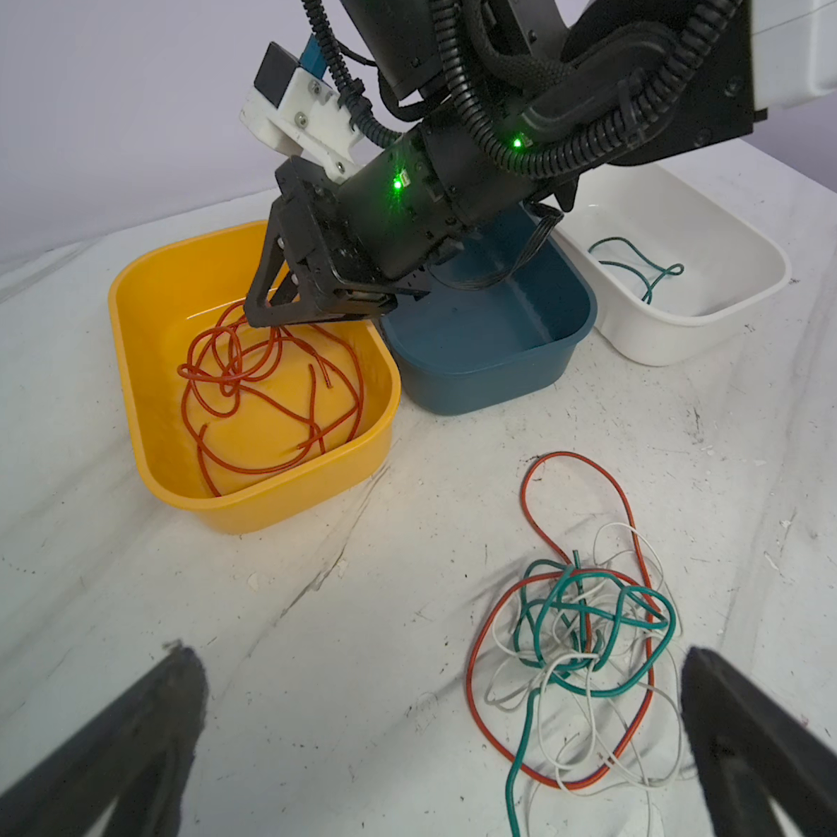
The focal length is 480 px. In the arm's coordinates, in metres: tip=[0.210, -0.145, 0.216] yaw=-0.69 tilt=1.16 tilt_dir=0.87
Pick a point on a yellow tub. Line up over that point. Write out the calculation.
Yellow tub: pixel (266, 503)
Going straight down, the gripper lands at: (441, 774)
Error right in the image ≈ -0.104 m
Error up in the image ≈ 0.121 m
Image right, in the arm's axes = (cos(yaw), sin(yaw)) = (cos(-0.69), sin(-0.69)) = (0.771, -0.637)
Image up, in the arm's axes = (-sin(yaw), cos(yaw)) = (0.637, 0.771)
Move = error right · image right + error up · image up = -0.104 · (0.771, -0.637) + 0.121 · (0.637, 0.771) = (-0.003, 0.160) m
Goal = tip + move = (0.210, -0.145) + (-0.003, 0.160) = (0.207, 0.015) m
Length of the move = √((-0.003)² + 0.160²) = 0.160 m
Lined up before moving (within 0.02 m)? 0.160 ≥ 0.02, so no
